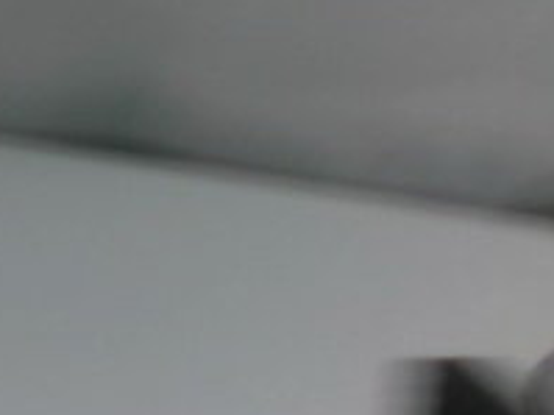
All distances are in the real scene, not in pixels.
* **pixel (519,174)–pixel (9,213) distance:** 256 millimetres.
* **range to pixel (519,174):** 653 millimetres.
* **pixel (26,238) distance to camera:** 548 millimetres.
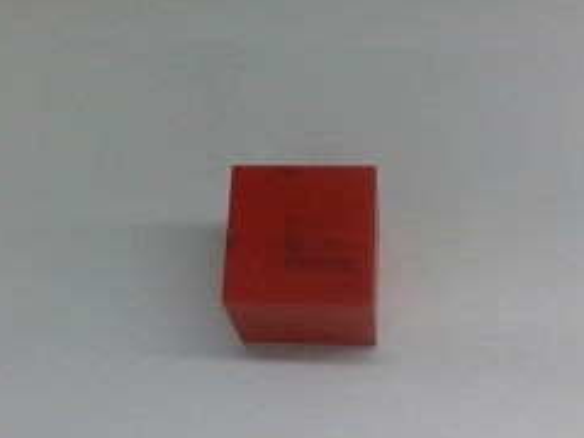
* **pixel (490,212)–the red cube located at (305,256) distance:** 88 millimetres.
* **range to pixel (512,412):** 391 millimetres.
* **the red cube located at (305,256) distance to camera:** 367 millimetres.
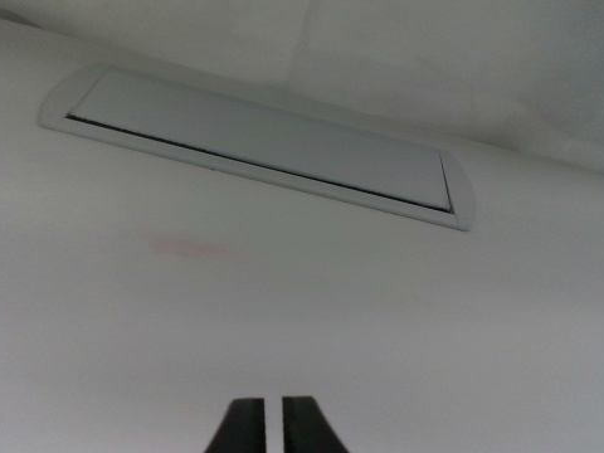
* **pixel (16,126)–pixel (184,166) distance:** 114 millimetres.
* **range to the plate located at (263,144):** 443 millimetres.
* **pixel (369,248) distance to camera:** 376 millimetres.
